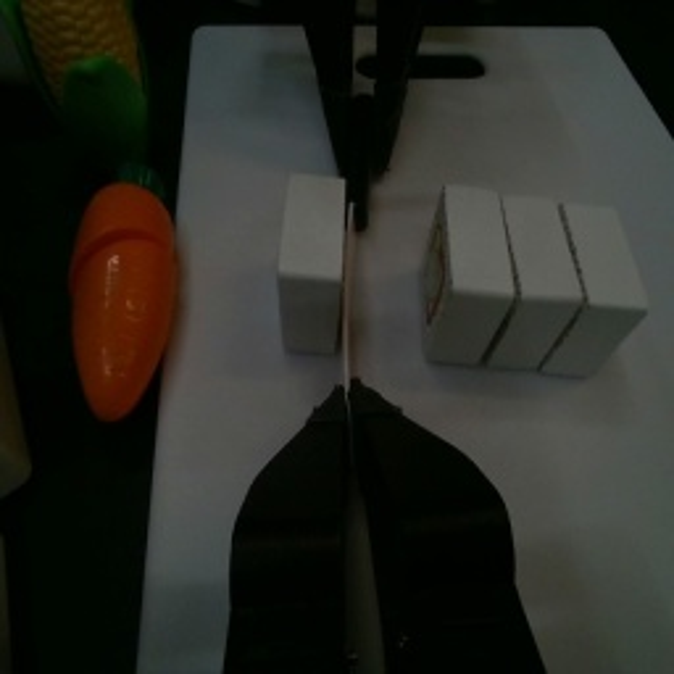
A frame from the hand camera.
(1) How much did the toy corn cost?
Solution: Can't tell from the photo.
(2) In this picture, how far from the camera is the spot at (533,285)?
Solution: Close to 5.4 inches.
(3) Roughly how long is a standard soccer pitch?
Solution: A standard soccer pitch is roughly 105 metres long.
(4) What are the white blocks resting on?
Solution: On the white cutting board.
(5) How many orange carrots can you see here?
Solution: There is one orange carrot.
